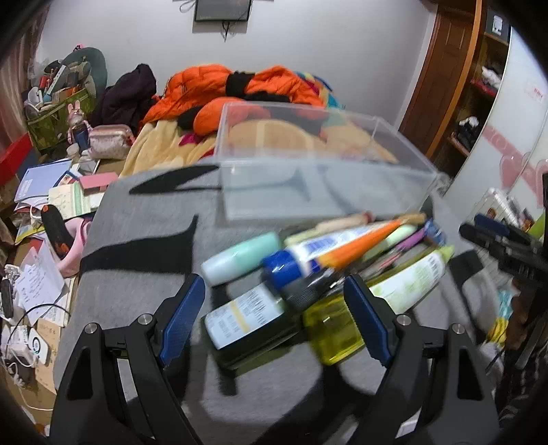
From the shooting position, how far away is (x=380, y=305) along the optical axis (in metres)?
0.08

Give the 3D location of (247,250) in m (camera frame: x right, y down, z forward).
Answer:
(-0.023, 0.025, 0.176)

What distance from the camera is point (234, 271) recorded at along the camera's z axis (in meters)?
0.17

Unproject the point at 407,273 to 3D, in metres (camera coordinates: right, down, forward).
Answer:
(0.116, 0.046, 0.154)

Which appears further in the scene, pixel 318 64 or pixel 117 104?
pixel 318 64

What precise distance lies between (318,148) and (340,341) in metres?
0.29

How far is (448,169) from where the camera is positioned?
1219 millimetres

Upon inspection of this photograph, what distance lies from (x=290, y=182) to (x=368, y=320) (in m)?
0.14

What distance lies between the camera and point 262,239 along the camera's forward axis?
18.6cm

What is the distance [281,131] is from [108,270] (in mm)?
286

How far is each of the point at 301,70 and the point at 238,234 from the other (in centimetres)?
186.7

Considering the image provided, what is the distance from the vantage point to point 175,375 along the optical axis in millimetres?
108

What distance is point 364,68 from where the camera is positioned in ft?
4.95

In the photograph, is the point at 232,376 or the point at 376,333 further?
the point at 232,376

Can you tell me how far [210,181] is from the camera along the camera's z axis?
249 mm

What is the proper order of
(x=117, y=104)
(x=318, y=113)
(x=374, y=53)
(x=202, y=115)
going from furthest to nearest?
(x=374, y=53) → (x=117, y=104) → (x=202, y=115) → (x=318, y=113)

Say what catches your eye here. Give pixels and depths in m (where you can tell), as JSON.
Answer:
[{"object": "yellow spray bottle", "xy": [336, 325], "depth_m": 0.130}, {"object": "mint tube", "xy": [240, 257], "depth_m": 0.172}, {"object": "dark green bottle", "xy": [247, 318], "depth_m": 0.109}, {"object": "blue-capped tube", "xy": [284, 267], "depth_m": 0.147}, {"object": "clear plastic bin", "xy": [308, 171]}, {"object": "orange tube", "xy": [356, 243], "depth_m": 0.163}]

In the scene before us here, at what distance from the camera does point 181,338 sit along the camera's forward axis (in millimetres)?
68
